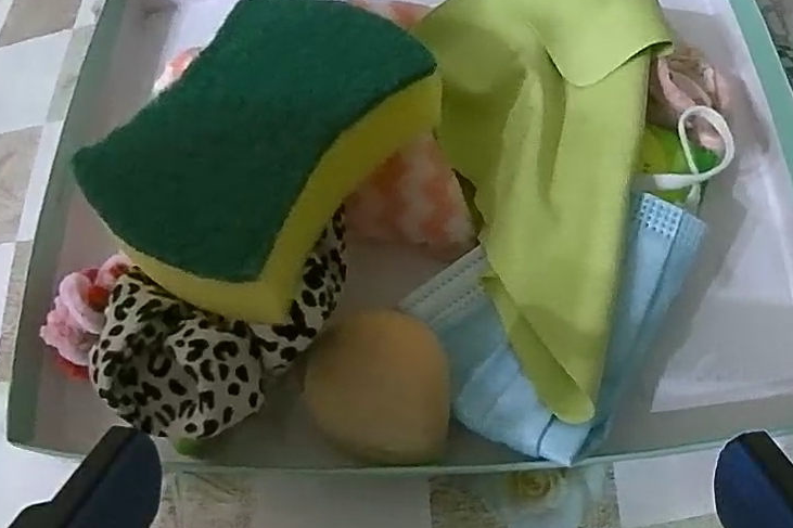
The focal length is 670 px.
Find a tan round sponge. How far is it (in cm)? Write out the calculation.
Pixel: (375, 384)
Opposite edges: (375, 309), (375, 463)
Apparent span = 463 - 309 = 154 px
Actual span ≈ 4.6 cm
Distance = focal length · actual span / apparent span = 670 · 4.6 / 154 = 20.0 cm
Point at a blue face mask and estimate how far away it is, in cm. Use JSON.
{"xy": [490, 381], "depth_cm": 19.3}
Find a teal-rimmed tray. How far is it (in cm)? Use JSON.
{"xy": [760, 332], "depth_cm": 21.5}
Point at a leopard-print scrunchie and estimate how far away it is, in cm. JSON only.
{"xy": [193, 352], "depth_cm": 16.6}
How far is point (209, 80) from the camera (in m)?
0.182
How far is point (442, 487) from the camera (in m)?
0.206
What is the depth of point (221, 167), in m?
0.166
